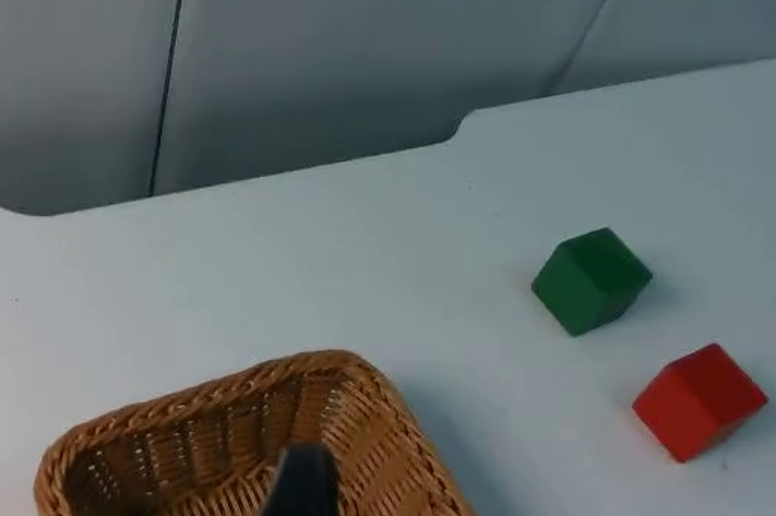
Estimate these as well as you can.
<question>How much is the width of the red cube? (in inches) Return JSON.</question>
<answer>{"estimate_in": 2.8}</answer>
